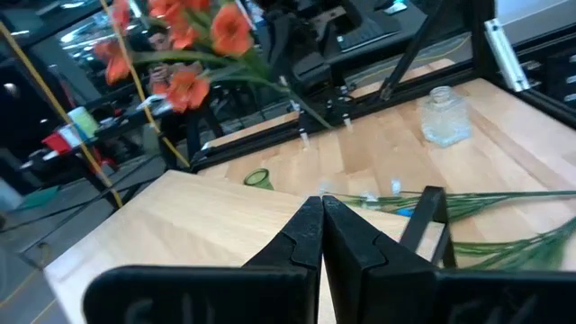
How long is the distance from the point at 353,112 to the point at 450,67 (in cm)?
24.4

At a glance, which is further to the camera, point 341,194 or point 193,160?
point 193,160

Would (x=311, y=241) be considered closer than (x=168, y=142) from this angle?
Yes

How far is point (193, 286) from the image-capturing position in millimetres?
36

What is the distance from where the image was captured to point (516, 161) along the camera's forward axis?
409 millimetres

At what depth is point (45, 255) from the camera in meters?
2.636

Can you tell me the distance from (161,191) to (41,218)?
164.20 inches

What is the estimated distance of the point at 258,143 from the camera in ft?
2.497

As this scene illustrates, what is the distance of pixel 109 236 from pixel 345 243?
38.7cm

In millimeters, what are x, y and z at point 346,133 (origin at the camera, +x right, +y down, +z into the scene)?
(128, -72, 659)

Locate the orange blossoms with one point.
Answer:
(231,32)

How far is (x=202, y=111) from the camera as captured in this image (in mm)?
2426

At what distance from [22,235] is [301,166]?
4090 millimetres

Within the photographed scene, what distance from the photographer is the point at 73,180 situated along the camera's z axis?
383.2 cm

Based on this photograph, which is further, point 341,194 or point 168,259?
point 341,194

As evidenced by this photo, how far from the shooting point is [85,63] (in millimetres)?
3257

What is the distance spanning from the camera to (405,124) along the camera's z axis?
59.8 cm

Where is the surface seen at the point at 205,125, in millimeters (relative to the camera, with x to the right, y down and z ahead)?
(-725, -341, 2494)
